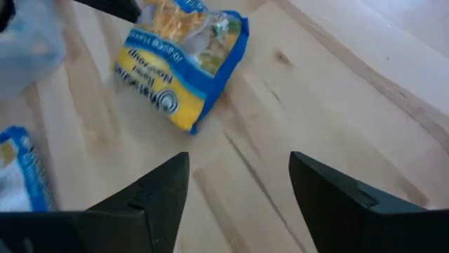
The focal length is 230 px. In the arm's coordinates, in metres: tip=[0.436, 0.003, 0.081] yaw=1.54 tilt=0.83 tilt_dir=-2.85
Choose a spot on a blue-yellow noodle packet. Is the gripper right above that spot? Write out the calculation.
Blue-yellow noodle packet: pixel (184, 60)
Spot straight below the gripper: (270, 188)
Gap right in the image ~ -0.058 m
Gap up in the image ~ 0.102 m
Image right, in the arm's axes = (cos(yaw), sin(yaw)) = (cos(1.54), sin(1.54)) = (0.031, 1.000)
Image up, in the arm's axes = (-sin(yaw), cos(yaw)) = (-1.000, 0.031)
Move = gap right * image right + gap up * image up = -0.058 * (0.031, 1.000) + 0.102 * (-1.000, 0.031) = (-0.104, -0.055) m
New position = tip + move = (0.436, 0.003) + (-0.104, -0.055) = (0.332, -0.052) m
Length of the move = sqrt((-0.104)**2 + (-0.055)**2) = 0.118 m
Lined up (within 0.02 m)? 0.118 >= 0.02, so no
